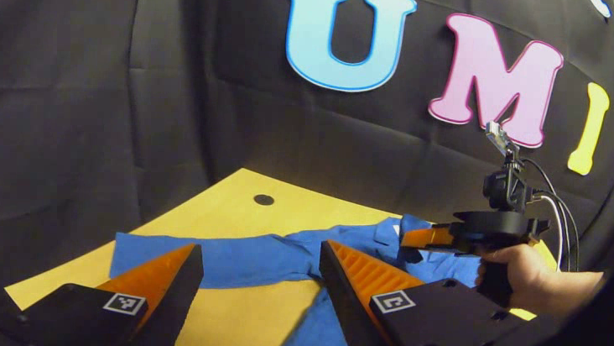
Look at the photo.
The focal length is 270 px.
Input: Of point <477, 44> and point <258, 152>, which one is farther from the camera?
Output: Of point <258, 152> and point <477, 44>, the one with the larger depth is point <258, 152>.
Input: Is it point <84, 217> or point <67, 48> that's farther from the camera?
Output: Given point <84, 217> and point <67, 48>, the farther one from the lens is point <84, 217>.
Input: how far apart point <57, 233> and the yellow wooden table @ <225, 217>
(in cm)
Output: A string stretched from point <57, 233> to the yellow wooden table @ <225, 217> would measure 52.9cm.
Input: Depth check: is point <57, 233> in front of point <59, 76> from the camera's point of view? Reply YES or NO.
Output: NO
